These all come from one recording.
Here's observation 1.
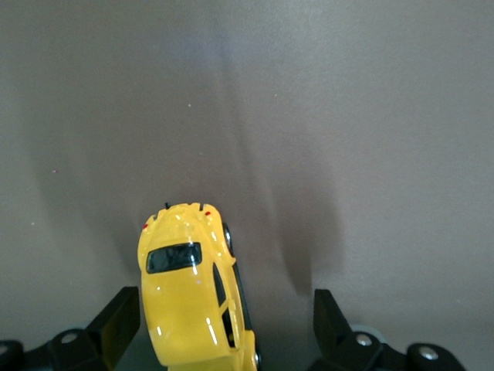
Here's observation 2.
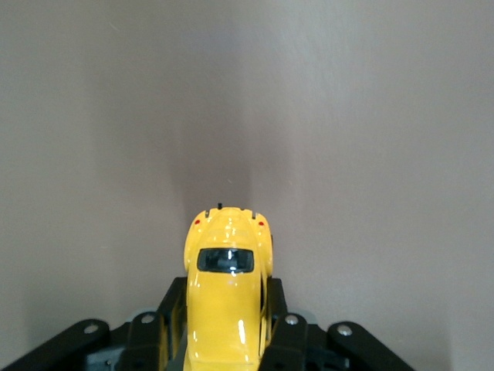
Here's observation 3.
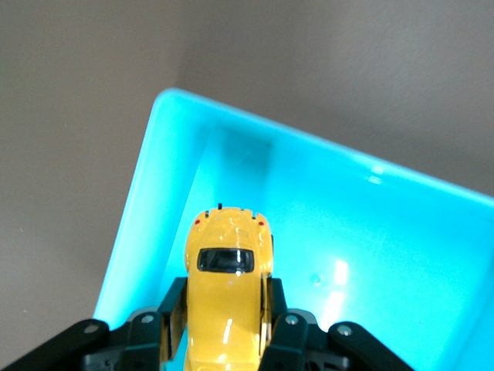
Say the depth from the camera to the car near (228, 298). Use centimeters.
About 13.8 cm.
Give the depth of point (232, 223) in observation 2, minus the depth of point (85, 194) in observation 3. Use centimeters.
-17.9 cm.
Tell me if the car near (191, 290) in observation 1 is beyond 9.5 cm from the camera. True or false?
True.
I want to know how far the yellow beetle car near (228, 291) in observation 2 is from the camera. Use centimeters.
About 13.7 cm.
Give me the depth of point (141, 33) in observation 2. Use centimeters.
About 21.5 cm.
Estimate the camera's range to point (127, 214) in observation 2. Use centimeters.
About 22.7 cm.
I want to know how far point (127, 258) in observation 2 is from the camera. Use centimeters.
About 23.0 cm.
